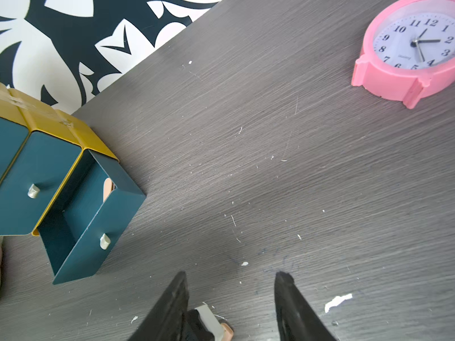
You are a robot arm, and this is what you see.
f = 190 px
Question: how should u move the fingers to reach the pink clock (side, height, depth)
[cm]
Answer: 20.0 cm to the right, 11.6 cm up, 18.2 cm forward

